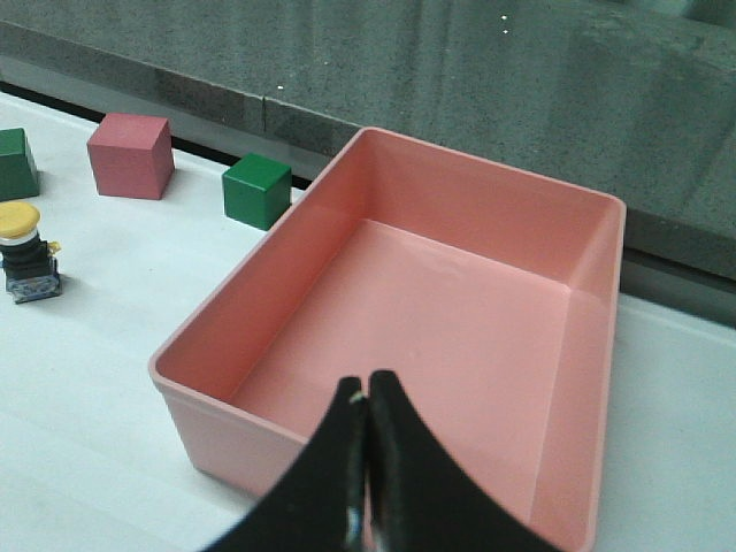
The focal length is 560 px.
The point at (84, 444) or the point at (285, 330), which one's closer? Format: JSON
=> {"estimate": "point at (84, 444)"}
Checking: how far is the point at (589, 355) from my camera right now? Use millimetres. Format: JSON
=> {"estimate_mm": 386}
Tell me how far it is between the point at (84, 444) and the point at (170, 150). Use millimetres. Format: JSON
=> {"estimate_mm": 325}
